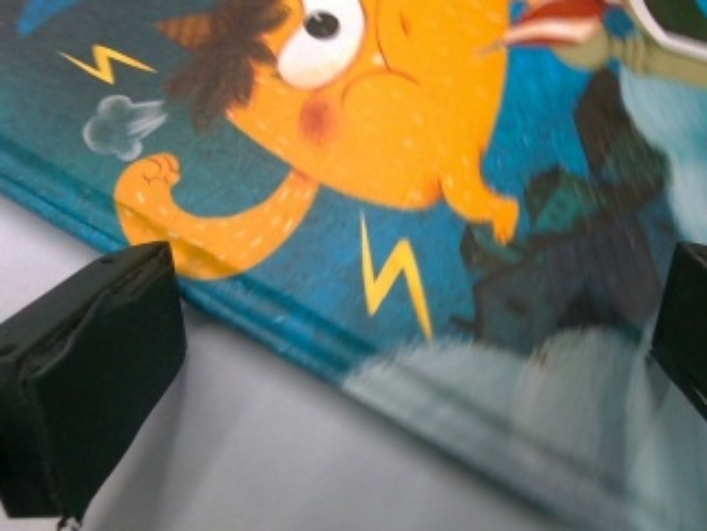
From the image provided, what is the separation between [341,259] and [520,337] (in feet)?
0.117

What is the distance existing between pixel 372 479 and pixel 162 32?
0.102 metres

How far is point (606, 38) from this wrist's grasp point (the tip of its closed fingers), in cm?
7.1

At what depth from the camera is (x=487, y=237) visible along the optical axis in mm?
91

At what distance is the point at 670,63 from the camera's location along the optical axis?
0.108m

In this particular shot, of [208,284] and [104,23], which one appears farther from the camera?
[104,23]

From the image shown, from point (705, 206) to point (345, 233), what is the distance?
7.6cm

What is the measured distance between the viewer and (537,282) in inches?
3.49

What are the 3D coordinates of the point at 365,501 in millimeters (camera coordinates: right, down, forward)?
(2, 44, 89)

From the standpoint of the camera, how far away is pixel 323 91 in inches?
4.02

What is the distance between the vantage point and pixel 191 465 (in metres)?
0.091

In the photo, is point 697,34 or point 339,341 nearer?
point 339,341

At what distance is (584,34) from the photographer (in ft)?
0.364

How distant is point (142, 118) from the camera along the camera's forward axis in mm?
99

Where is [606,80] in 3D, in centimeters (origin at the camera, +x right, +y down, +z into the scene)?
(5.8, -4.2, 10.5)

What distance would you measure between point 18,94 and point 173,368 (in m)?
0.065

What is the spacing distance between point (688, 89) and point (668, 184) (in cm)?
2.8

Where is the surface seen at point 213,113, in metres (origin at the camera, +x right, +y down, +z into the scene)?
(-0.028, -0.031, 0.100)

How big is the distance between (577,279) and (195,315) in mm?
71

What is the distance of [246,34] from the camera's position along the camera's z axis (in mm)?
107

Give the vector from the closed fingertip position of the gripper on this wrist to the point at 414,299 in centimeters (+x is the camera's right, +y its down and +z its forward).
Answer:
(-0.7, 0.4, -2.4)

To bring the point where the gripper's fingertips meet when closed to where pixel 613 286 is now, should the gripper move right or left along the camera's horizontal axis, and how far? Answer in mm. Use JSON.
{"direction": "right", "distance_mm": 32}

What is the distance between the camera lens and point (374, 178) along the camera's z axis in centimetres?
9.5

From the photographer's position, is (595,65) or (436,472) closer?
(436,472)

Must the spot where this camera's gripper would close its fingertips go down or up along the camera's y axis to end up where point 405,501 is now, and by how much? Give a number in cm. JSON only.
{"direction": "down", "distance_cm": 4.1}
